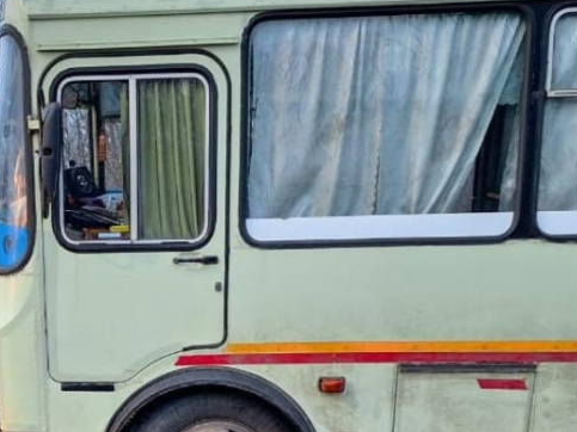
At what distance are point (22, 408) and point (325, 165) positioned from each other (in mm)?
1981

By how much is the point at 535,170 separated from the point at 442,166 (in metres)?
0.43

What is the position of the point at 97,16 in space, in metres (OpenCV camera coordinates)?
(-0.94, -0.98, 3.77)

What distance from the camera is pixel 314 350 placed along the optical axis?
3.90 meters

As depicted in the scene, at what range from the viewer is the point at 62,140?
3.80 m

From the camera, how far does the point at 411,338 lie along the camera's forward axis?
12.9ft

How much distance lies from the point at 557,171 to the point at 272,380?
5.58 feet

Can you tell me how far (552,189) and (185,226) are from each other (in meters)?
1.78

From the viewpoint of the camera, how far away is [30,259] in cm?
378

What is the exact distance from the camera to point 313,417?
3.93 metres

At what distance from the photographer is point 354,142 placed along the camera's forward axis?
3965 millimetres

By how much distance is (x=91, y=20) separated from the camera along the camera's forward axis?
379 cm

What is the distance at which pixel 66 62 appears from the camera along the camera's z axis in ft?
12.5

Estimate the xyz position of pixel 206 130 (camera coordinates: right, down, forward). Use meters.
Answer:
(-0.42, -0.42, 3.88)

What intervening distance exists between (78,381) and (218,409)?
0.74 metres

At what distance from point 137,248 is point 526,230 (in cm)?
188

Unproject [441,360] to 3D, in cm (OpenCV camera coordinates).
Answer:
(73, 72, 394)

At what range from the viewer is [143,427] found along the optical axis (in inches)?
155
